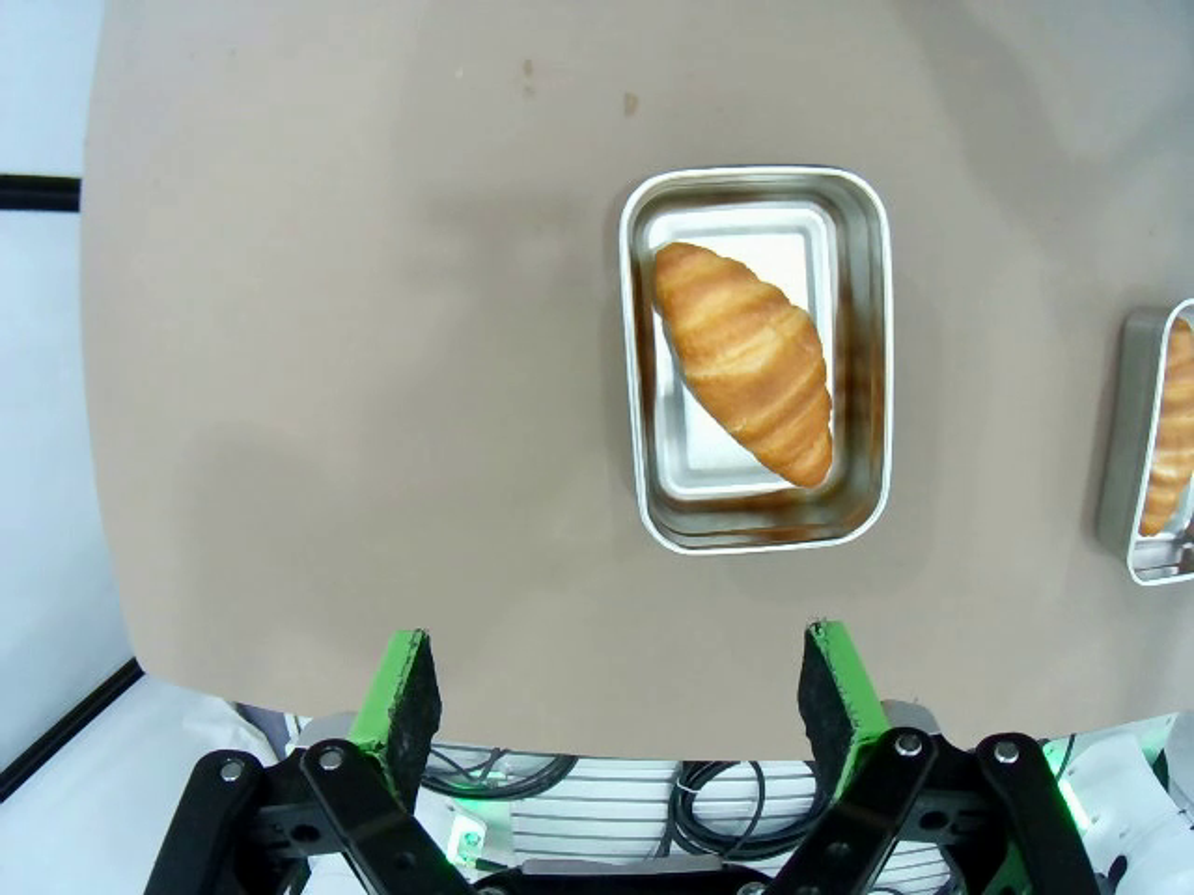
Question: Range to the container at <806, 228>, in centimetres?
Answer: 33.5cm.

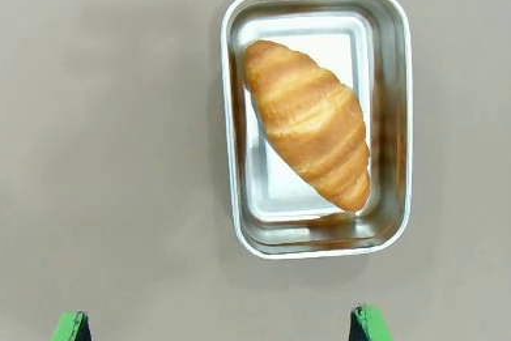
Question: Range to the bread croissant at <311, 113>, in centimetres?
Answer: 30.8cm.

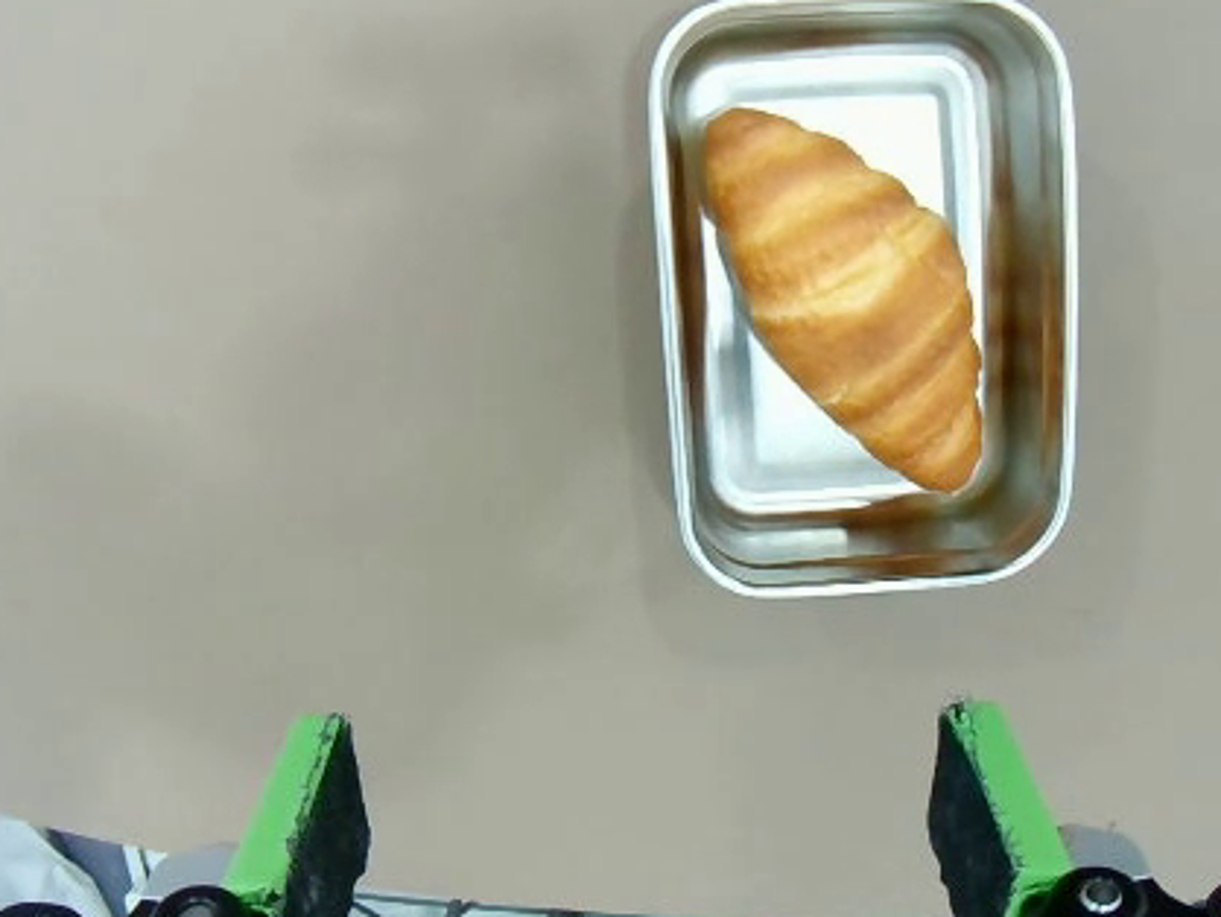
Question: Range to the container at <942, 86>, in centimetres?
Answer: 33.5cm.

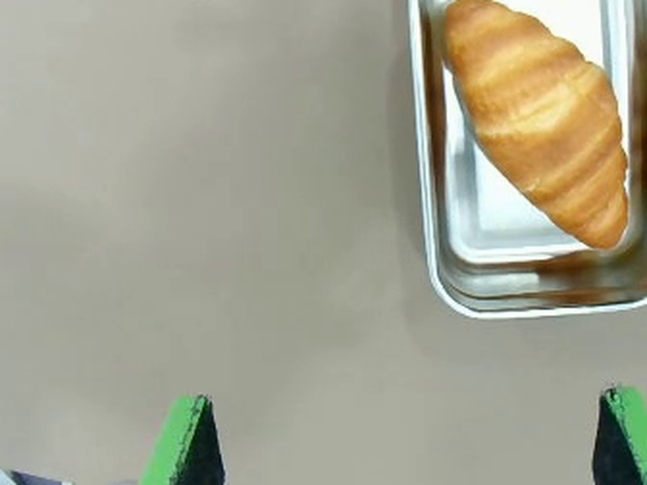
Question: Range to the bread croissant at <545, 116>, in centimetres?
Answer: 30.9cm.

